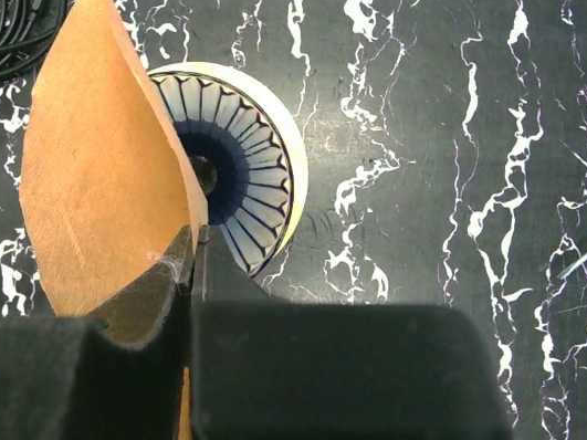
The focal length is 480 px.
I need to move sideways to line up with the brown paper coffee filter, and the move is 0.02 meters to the left.
